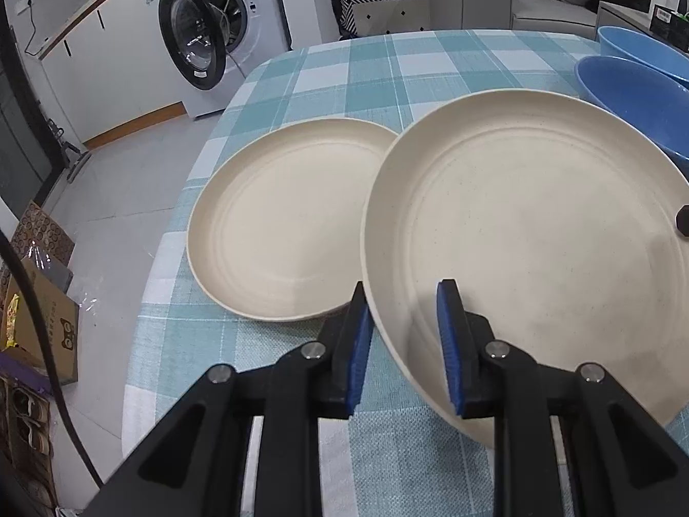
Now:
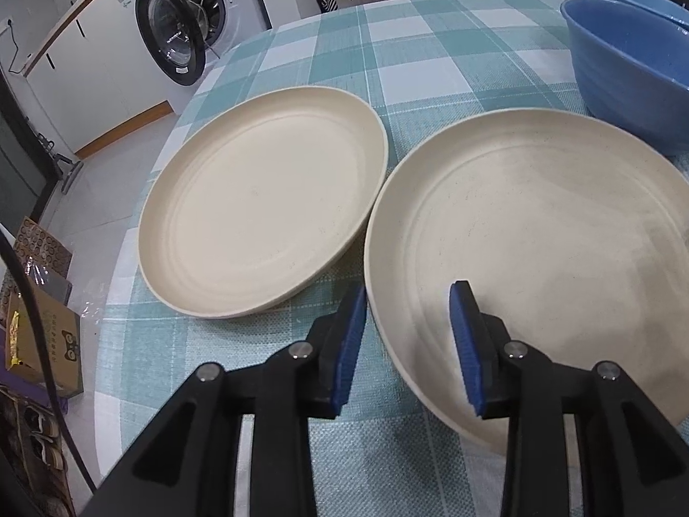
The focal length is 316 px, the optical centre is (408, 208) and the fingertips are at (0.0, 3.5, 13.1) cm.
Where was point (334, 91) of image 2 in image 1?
[375, 126]
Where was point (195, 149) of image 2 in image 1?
[241, 163]
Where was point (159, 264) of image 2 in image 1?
[209, 269]
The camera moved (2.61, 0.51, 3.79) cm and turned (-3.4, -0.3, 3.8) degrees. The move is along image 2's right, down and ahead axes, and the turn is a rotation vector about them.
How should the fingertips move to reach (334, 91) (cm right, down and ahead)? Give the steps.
Match in image 1: (375, 126)
Lens distortion: too large to triangulate
Estimated depth ≈ 22.9 cm
Right of the camera ≈ -5.7 cm
Down from the camera ≈ -9.1 cm
Offset = (right, down, depth) − fingertips = (-5.7, -9.1, 22.9) − (0.0, 3.5, 13.1) = (-5.7, -12.6, 9.8) cm
Would the fingertips close on that exact spot? no
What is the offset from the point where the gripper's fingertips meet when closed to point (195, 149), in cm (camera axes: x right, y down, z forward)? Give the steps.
Match in image 1: (241, 163)
Lens distortion: too large to triangulate
Estimated depth ≈ 22.5 cm
Right of the camera ≈ -18.5 cm
Down from the camera ≈ -5.1 cm
Offset = (right, down, depth) − fingertips = (-18.5, -5.1, 22.5) − (0.0, 3.5, 13.1) = (-18.5, -8.6, 9.4) cm
Would the fingertips close on that exact spot? no
